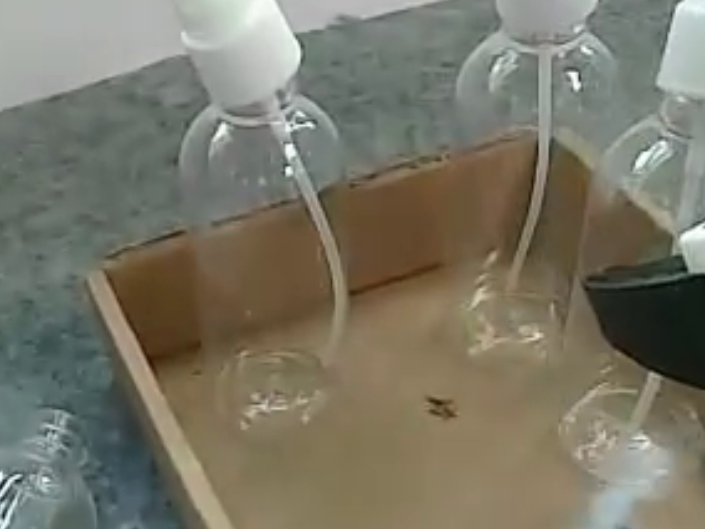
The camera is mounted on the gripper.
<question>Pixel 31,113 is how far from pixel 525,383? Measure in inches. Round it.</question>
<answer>10 inches or so.</answer>
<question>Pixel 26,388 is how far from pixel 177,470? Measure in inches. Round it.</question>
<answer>4 inches or so.</answer>
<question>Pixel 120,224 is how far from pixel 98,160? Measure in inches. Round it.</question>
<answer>2 inches or so.</answer>
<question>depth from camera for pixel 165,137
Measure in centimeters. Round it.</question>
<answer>Estimated at 44 centimeters.</answer>
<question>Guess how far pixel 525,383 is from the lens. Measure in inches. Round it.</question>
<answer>Estimated at 13 inches.</answer>
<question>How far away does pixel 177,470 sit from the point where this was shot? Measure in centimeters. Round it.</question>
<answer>I'd estimate 26 centimeters.</answer>
